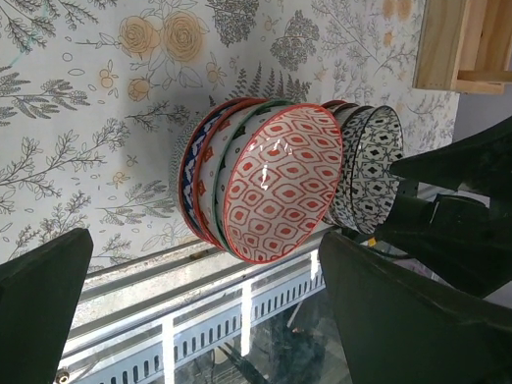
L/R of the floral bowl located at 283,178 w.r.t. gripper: right
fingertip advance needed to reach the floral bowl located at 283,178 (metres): 0.117
